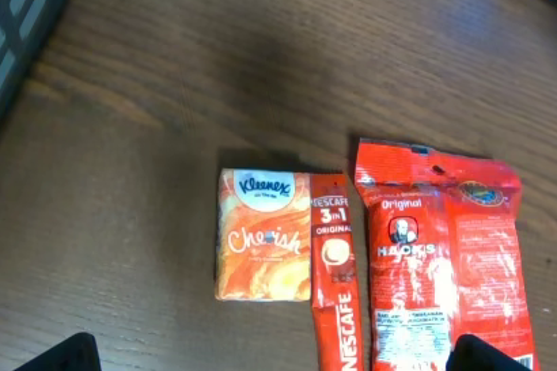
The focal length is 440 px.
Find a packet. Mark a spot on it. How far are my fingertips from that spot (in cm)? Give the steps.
Where the fingertips would meet: at (265, 359), depth ≈ 9.5 cm
Packet: at (439, 196), depth ≈ 27.1 cm
Ahead = object depth - fingertip depth = 27.1 - 9.5 = 17.6 cm
Right of the fingertips ≈ 10.6 cm
Down from the fingertips ≈ -3.8 cm
Total distance = sqrt(ahead^2 + right^2 + down^2) = sqrt(17.6^2 + 10.6^2 + (-3.8)^2) = 20.9 cm
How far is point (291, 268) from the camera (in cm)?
24.8
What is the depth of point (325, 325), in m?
0.27
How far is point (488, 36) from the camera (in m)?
0.35
